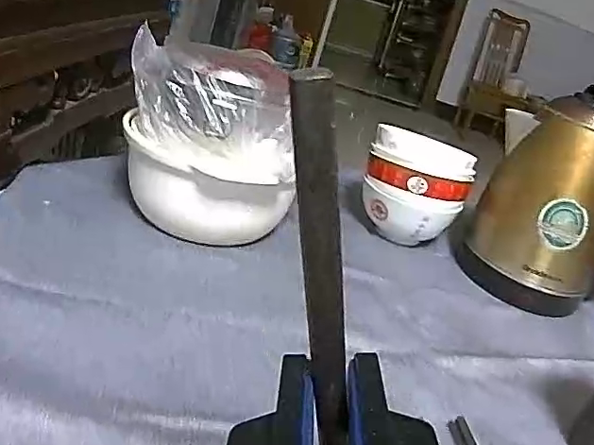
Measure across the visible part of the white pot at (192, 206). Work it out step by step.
Real size ~ 14.6 cm
Edges: (127, 160), (274, 227)
Apparent size = sqrt((274 - 127)**2 + (227 - 160)**2) = 162 px
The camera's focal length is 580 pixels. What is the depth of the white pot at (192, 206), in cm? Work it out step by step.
Distance from the camera = focal length * real size / apparent size = 580 * 14.6 / 162 = 52.3 cm
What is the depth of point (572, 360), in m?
0.50
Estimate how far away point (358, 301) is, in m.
0.50
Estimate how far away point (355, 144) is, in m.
3.30
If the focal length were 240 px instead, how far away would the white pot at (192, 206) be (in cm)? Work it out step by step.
Distance from the camera = focal length * real size / apparent size = 240 * 14.6 / 162 = 21.6 cm
